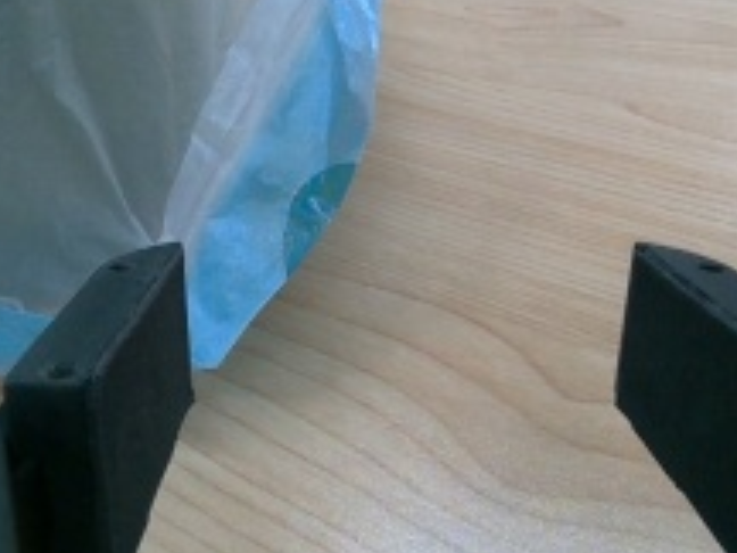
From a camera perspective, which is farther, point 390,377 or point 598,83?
point 598,83

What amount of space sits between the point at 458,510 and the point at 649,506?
36 mm

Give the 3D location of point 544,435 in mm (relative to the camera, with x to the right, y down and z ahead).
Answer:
(36, 33, 156)

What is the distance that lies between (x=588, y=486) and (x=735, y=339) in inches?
2.88

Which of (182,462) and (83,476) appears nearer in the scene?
(83,476)

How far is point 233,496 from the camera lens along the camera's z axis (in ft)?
0.511

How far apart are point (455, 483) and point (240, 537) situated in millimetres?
44

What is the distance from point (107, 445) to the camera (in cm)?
7.5

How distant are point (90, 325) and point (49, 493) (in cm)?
1.9

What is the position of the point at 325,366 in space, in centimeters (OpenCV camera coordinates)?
(-1.0, 2.1, 17.7)

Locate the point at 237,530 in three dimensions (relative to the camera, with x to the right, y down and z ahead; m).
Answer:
(-0.027, 0.051, 0.151)

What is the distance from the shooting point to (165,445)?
96mm

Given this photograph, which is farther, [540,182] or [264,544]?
[540,182]

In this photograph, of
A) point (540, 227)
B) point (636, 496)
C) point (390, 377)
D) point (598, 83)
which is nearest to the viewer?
point (636, 496)

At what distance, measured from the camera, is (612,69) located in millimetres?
244

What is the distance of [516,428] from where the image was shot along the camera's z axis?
15.8 centimetres

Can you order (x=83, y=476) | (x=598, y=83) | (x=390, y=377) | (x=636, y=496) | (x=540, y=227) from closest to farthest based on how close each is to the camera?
1. (x=83, y=476)
2. (x=636, y=496)
3. (x=390, y=377)
4. (x=540, y=227)
5. (x=598, y=83)

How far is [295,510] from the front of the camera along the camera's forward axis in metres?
0.152

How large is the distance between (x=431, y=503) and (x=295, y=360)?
0.049m

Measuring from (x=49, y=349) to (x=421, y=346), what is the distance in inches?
4.30

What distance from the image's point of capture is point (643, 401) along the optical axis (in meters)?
0.107

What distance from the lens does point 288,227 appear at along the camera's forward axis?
166mm

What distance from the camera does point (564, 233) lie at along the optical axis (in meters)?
0.195
